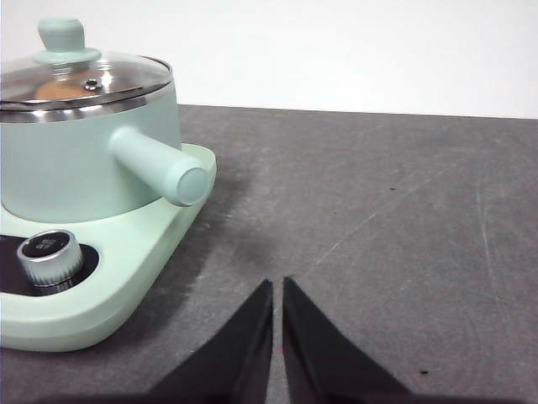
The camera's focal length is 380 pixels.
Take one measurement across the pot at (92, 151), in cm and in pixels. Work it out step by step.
Actual span ~ 13.6 cm
Opposite edges: (103, 51), (105, 216)
Span in the image = sqrt((105 - 103)**2 + (216 - 51)**2) = 165 px
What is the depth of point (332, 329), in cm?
8.8
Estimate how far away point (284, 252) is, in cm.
34.9
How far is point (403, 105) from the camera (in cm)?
68.1
